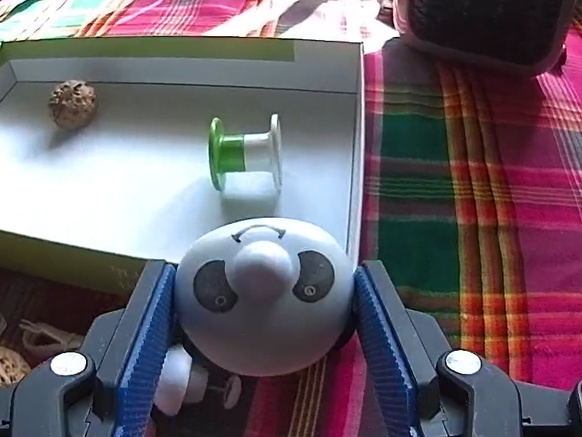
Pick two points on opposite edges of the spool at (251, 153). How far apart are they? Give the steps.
Physical span ≈ 3.1 cm
Endpoints: (208, 153), (281, 153)
Span in pixels = 281 - 208 = 73 px
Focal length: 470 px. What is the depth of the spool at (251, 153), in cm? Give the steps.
Distance from the camera = focal length * physical span / span in pixels = 470 * 3.1 / 73 = 20.0 cm
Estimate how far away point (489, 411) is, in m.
0.062
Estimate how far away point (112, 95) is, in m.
0.281
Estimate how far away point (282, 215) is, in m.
0.210
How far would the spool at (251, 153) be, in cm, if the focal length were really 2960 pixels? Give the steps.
Distance from the camera = focal length * physical span / span in pixels = 2960 * 3.1 / 73 = 125.7 cm
